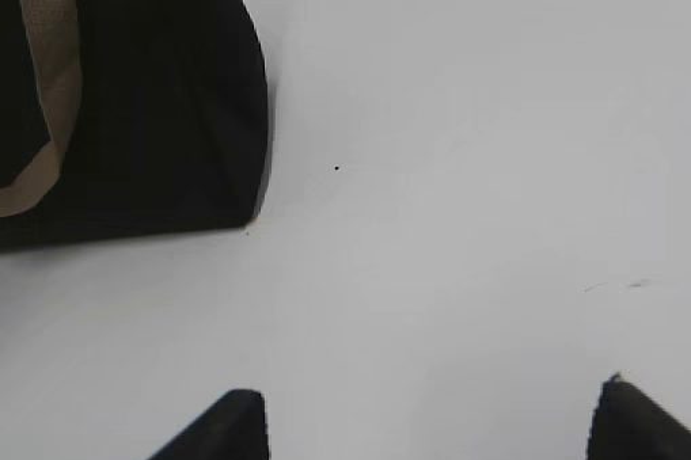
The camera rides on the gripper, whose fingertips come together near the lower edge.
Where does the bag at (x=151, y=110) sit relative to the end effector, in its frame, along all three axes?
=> Left 151 mm / up 15 mm / forward 292 mm.
